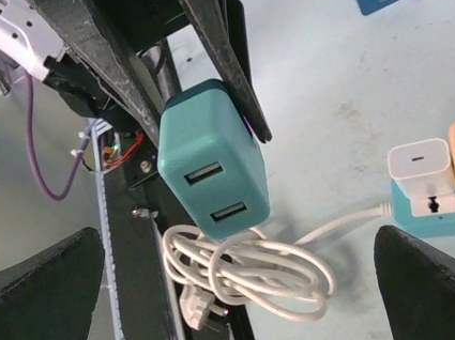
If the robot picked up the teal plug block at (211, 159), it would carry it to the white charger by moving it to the right in the frame.
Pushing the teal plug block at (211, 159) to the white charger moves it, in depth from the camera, farther
